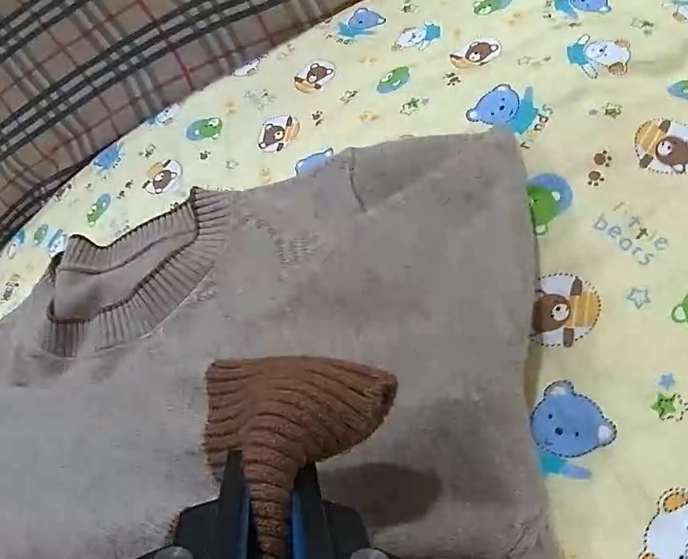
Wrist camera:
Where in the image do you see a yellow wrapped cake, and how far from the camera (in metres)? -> I don't see a yellow wrapped cake.
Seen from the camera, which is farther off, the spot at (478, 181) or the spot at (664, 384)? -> The spot at (478, 181) is further away.
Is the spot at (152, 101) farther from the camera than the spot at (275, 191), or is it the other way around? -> The spot at (152, 101) is farther.
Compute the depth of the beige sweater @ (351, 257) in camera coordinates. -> 0.222 m, roughly.
